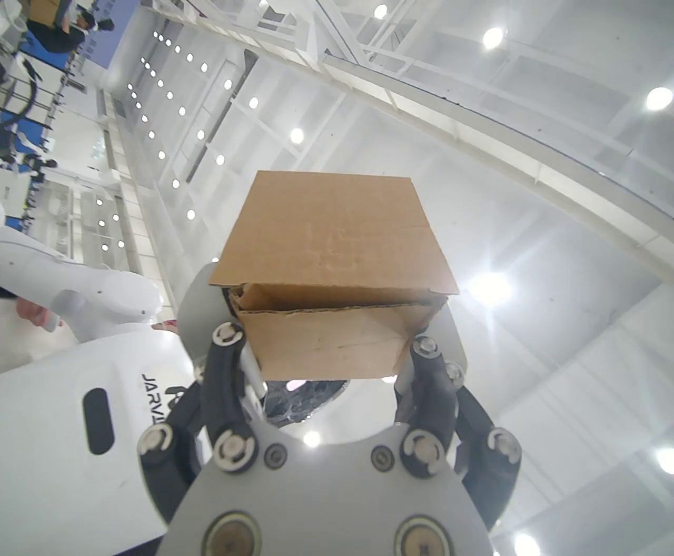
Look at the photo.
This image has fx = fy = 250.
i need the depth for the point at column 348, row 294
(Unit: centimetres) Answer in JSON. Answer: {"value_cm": 8.2}
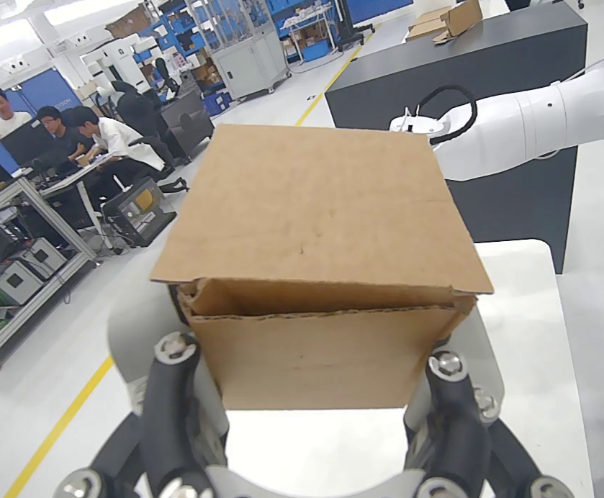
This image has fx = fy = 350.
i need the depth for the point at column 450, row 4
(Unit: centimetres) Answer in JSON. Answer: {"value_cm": 210.6}
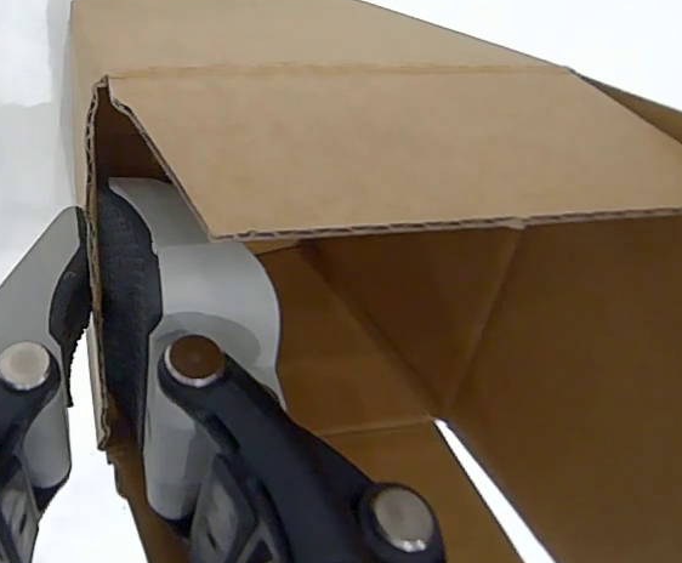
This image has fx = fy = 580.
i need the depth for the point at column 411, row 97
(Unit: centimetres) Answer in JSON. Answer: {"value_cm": 8.7}
